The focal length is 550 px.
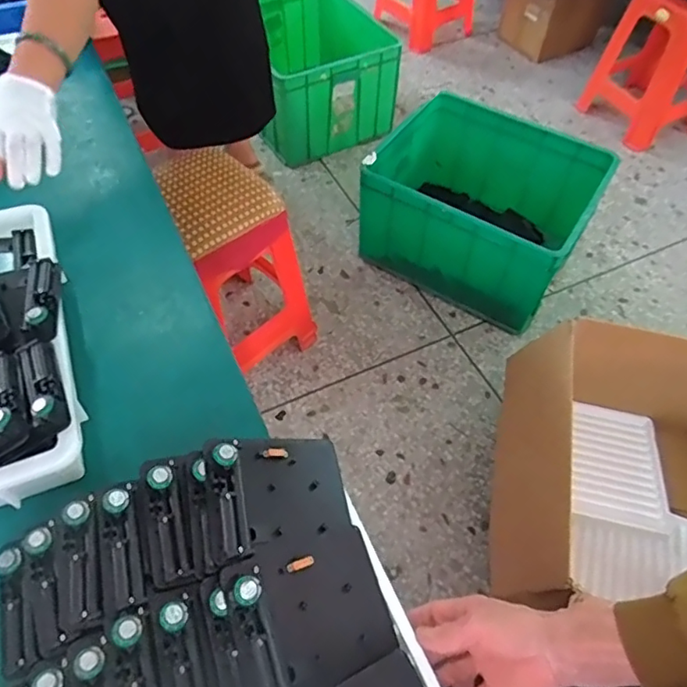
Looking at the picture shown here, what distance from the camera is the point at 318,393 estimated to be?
1560mm

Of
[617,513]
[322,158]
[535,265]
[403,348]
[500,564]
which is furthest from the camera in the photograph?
[322,158]

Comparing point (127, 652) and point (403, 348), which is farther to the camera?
point (403, 348)

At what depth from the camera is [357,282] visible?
5.933 ft

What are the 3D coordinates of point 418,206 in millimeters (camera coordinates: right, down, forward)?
(216, -392, 1567)

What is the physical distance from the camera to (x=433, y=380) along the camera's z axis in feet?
5.245

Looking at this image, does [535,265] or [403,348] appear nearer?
[535,265]

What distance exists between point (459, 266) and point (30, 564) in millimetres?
1395

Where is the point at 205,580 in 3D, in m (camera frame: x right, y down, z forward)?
(-0.113, 0.195, 0.459)

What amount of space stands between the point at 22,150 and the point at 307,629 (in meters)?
0.681

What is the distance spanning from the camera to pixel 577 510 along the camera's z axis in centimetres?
128.4

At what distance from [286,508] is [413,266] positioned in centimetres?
136.5

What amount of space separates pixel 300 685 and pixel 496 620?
16.0 cm

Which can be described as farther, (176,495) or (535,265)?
(535,265)

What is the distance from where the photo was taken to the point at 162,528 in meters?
0.475

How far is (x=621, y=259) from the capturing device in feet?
6.430

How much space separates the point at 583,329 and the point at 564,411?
26.5 centimetres

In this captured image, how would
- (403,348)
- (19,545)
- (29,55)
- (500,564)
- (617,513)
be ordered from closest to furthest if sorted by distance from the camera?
(19,545)
(29,55)
(500,564)
(617,513)
(403,348)

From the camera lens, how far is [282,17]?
244.2 cm

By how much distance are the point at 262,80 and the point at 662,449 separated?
1.429m

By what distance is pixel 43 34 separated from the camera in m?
0.763

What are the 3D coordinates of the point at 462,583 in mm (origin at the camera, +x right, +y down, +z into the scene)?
(273, 549, 1267)

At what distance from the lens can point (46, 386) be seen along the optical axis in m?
0.531
